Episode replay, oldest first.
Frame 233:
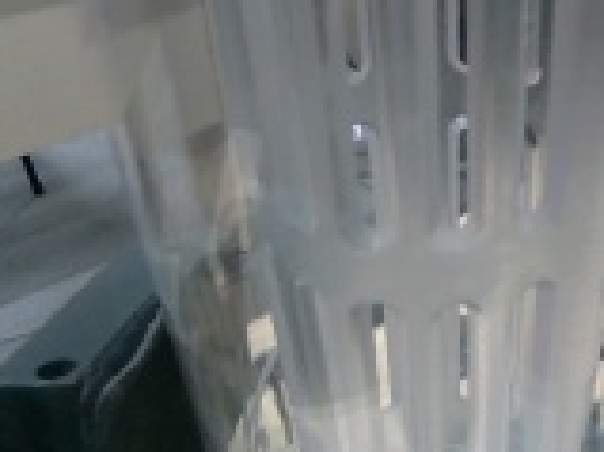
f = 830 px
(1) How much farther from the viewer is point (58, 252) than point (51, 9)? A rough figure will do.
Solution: about 0.4 metres
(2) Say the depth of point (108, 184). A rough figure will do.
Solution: about 2.3 metres
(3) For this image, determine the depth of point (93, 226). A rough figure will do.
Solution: about 2.1 metres
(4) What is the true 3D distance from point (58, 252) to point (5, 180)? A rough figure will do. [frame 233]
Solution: about 0.5 metres
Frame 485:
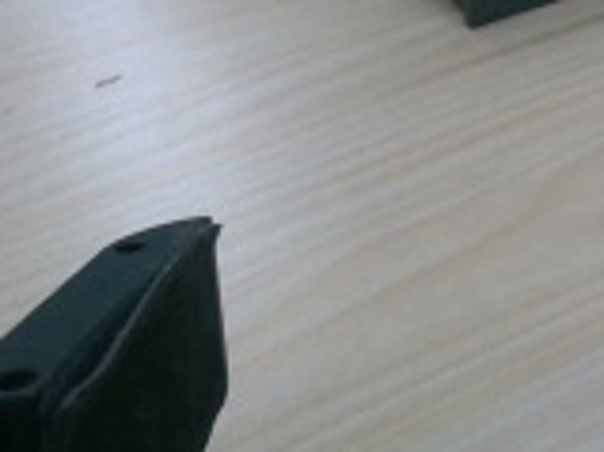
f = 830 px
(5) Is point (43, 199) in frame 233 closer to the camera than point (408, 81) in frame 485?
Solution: nope
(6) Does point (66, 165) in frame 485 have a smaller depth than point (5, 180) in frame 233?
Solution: yep
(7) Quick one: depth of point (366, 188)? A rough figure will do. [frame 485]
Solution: about 0.2 metres
